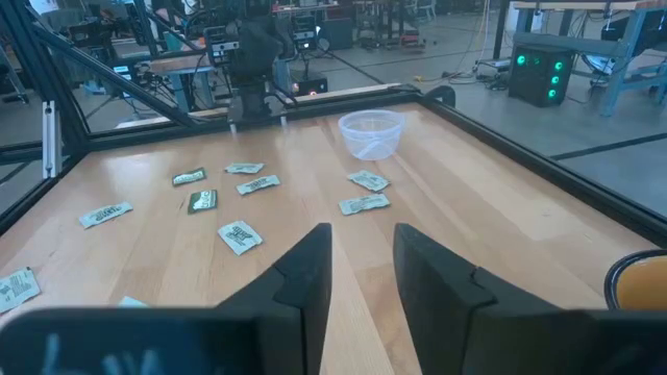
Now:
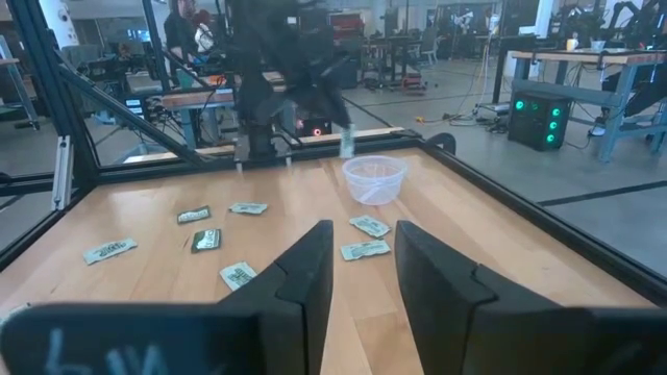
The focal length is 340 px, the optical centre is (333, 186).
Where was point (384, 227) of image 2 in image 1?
[382, 181]
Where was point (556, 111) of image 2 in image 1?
[558, 65]
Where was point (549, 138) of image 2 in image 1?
[551, 93]
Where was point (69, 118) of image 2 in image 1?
[52, 83]
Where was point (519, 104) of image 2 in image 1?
[521, 59]
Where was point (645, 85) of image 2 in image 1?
[653, 33]
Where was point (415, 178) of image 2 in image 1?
[413, 132]
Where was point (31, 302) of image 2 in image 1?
[31, 266]
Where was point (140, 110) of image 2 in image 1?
[129, 77]
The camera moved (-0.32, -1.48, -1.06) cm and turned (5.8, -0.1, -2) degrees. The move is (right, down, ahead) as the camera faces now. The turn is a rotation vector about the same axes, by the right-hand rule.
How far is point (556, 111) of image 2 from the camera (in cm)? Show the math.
Same point in image 1: (558, 65)
Lens distortion: small
Without the rotation = (558, 65) rotated by (-5.8, 0.1, 2) degrees = (556, 110)
Shift in y = 110 - 111 = -1 px, too small to triangulate
Estimated depth ≈ 335.9 cm
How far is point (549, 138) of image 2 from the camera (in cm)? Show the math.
Same point in image 1: (551, 93)
Lens distortion: small
Without the rotation = (551, 93) rotated by (-5.8, 0.1, 2) degrees = (550, 136)
Shift in y = 136 - 138 = -2 px, too small to triangulate
Estimated depth ≈ 343.7 cm
